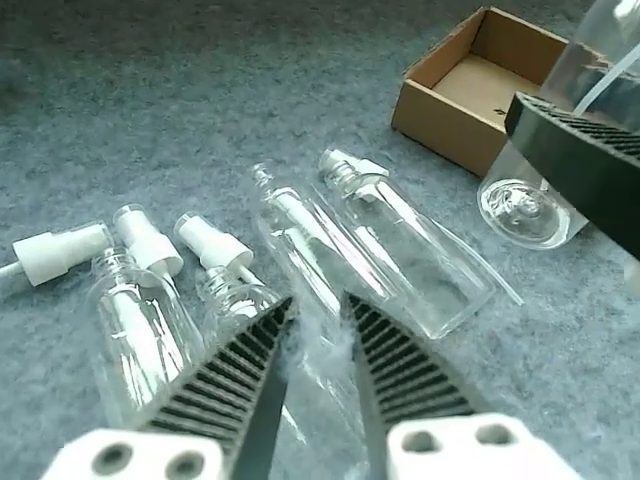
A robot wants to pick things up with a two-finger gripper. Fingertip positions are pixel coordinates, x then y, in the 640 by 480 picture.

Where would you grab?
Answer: [[329, 144], [379, 234]]

